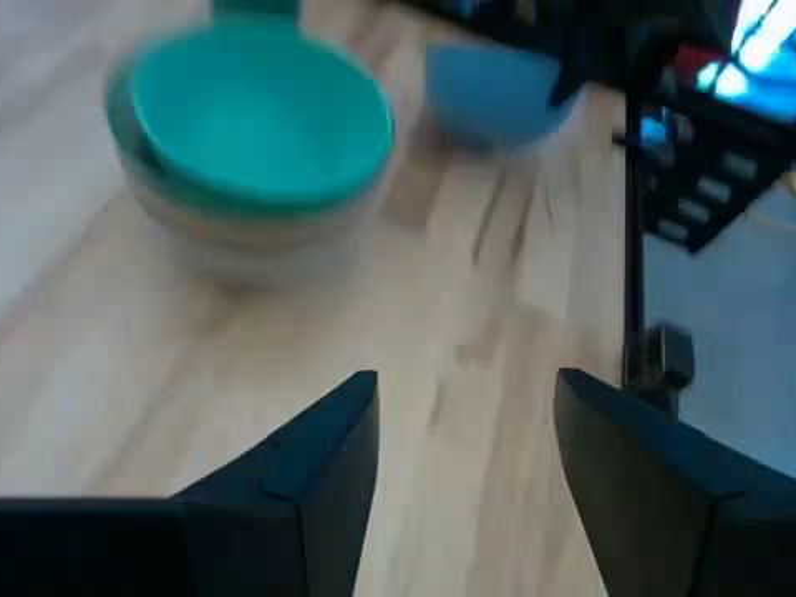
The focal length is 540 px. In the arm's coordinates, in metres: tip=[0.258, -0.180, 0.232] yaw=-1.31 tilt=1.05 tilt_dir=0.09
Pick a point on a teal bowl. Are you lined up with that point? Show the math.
Teal bowl: pixel (264, 115)
Where the gripper would land, going straight down: below the image
Gap right in the image ≈ -0.070 m
Gap up in the image ≈ 0.265 m
Image right, in the arm's axes = (cos(yaw), sin(yaw)) = (cos(-1.31), sin(-1.31)) = (0.258, -0.966)
Image up, in the arm's axes = (-sin(yaw), cos(yaw)) = (0.966, 0.258)
Move = gap right × image right + gap up × image up = -0.070 × (0.258, -0.966) + 0.265 × (0.966, 0.258) = (0.238, 0.136) m
New position = tip + move = (0.258, -0.180) + (0.238, 0.136) = (0.496, -0.044) m
Length of the move = √(0.238² + 0.136²) = 0.274 m
Lined up (within 0.02 m)? 0.274 ≥ 0.02, so no
